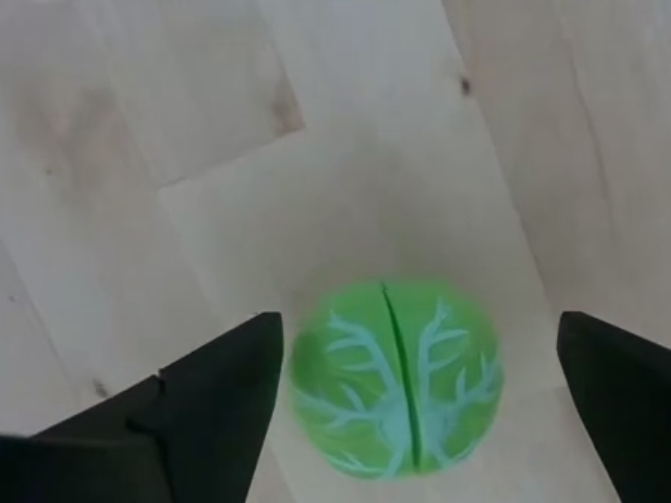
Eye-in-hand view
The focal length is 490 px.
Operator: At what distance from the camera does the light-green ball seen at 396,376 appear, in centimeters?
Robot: Around 10.0 centimeters.
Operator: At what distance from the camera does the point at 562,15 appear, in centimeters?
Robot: Around 12.7 centimeters.
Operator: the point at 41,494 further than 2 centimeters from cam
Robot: Yep.
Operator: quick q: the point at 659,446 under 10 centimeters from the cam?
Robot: Yep.
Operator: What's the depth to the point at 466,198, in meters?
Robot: Around 0.134 meters.
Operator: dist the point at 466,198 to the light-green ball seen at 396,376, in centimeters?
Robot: Around 5.9 centimeters.
